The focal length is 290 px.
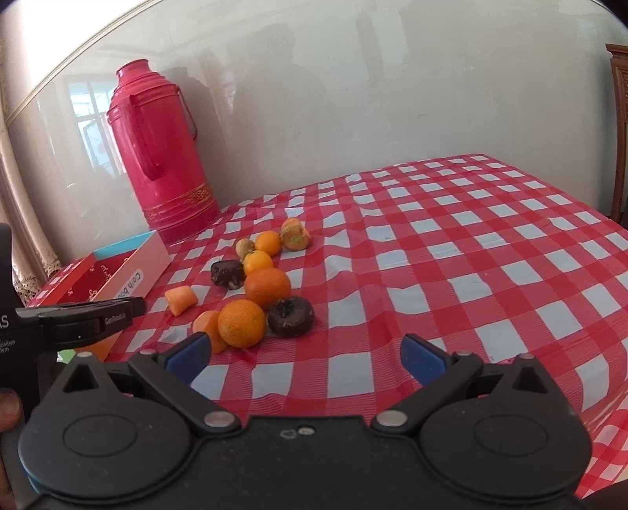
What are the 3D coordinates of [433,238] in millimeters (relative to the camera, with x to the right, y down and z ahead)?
(132, -30, 291)

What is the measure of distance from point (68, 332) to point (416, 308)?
231 mm

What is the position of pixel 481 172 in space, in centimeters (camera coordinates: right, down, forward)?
(30.1, -16.5, 42.7)

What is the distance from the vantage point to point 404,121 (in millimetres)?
523

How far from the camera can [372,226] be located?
0.344m

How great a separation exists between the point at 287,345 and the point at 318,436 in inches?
6.53

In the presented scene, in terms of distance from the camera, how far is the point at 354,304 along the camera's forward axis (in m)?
0.236

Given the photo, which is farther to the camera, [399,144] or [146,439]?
[399,144]

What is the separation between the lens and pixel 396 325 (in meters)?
0.196

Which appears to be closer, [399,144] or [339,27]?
[339,27]

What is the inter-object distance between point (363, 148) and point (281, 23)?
31.2 centimetres

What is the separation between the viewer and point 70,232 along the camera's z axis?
63.0 centimetres

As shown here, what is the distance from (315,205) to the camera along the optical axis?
1.463 feet

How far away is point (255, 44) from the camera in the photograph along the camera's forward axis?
0.442m

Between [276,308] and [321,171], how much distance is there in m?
0.423

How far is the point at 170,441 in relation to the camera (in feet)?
0.150

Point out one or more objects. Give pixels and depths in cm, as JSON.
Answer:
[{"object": "oranges", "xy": [268, 287], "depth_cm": 24.2}, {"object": "glossy red plastic thermos", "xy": [159, 157], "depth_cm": 41.7}, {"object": "checked cloth", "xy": [451, 251], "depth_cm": 26.3}]

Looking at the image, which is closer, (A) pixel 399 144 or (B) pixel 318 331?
(B) pixel 318 331
